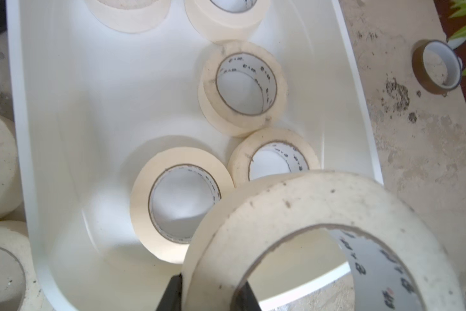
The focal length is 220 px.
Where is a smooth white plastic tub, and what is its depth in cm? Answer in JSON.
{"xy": [106, 104], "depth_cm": 26.8}
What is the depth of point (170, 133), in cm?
27.9
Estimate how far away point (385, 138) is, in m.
0.353
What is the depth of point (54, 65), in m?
0.217
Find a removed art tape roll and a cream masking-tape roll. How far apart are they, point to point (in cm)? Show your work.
Removed art tape roll: pixel (241, 56), depth ≈ 28.3 cm
Cream masking-tape roll: pixel (183, 179), depth ≈ 27.2 cm
Difference in the image plane ≈ 16.8 cm
Depth difference = 28.3 - 27.2 = 1.1 cm
Straight-line distance = sqrt(difference in the image plane^2 + depth difference^2) = sqrt(16.8^2 + 1.1^2) = 16.8 cm
